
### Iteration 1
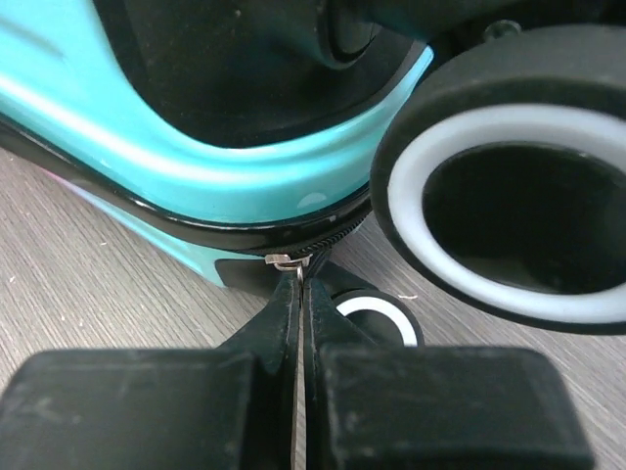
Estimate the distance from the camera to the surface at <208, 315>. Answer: The camera is 22.8 cm from the surface at <208, 315>.
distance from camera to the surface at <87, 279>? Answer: The surface at <87, 279> sits about 23.4 cm away.
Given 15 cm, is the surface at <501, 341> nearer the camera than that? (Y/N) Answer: N

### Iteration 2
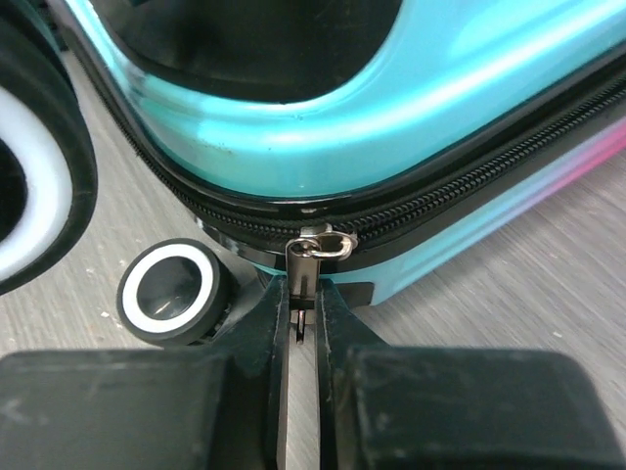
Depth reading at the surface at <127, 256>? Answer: About 25.2 cm.
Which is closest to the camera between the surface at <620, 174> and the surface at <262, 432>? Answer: Going with the surface at <262, 432>.
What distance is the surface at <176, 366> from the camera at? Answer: Roughly 3.4 cm from the viewpoint.
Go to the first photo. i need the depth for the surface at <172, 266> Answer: 24.2 cm, roughly.
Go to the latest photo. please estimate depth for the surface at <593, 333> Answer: 20.0 cm or so.
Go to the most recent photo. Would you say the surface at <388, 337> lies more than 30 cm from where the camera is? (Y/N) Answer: N
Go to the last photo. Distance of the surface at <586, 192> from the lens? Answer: It's about 23.7 cm away.
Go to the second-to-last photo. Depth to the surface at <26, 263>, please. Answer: 23.7 cm or so.
